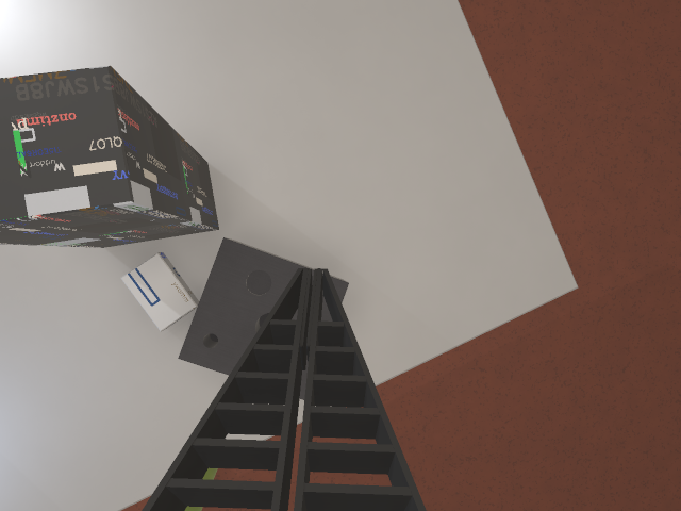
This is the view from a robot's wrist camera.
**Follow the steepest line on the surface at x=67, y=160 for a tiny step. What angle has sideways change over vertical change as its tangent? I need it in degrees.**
90 degrees

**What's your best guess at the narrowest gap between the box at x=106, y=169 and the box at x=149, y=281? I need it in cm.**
1 centimeter

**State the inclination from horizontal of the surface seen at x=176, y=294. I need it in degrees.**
0 degrees

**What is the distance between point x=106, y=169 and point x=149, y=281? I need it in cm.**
17 centimeters

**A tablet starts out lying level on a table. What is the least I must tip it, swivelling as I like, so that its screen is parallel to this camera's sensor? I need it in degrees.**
6 degrees

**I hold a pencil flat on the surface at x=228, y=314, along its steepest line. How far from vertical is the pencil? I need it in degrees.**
90 degrees

